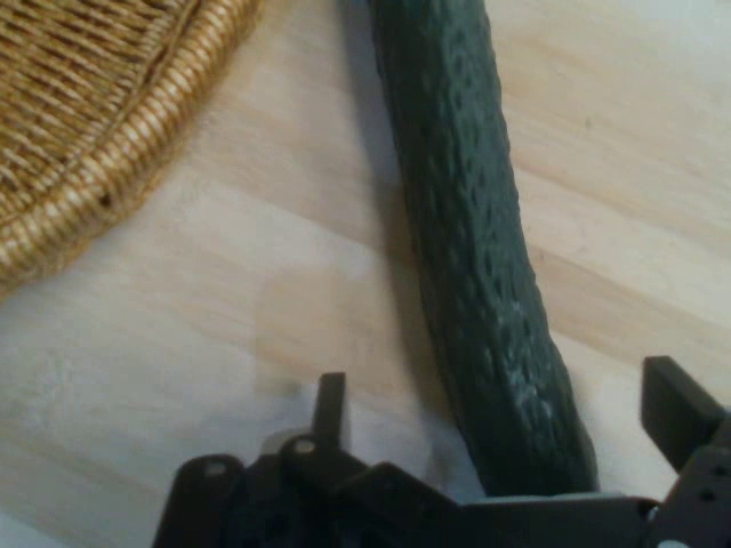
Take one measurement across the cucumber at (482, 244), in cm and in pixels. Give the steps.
Physical size ≈ 3.1 cm
Endpoints: (417, 261), (523, 235)
Size in pixels = √((523 - 417)² + (261 - 235)²) = 109 px
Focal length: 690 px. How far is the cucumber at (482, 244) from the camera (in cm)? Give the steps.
Depth = focal length · physical size / size in pixels = 690 · 3.1 / 109 = 19.6 cm
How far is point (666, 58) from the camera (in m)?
0.248
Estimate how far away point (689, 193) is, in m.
0.236
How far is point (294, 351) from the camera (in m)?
0.215
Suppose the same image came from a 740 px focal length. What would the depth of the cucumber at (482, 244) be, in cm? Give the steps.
Depth = focal length · physical size / size in pixels = 740 · 3.1 / 109 = 21.0 cm
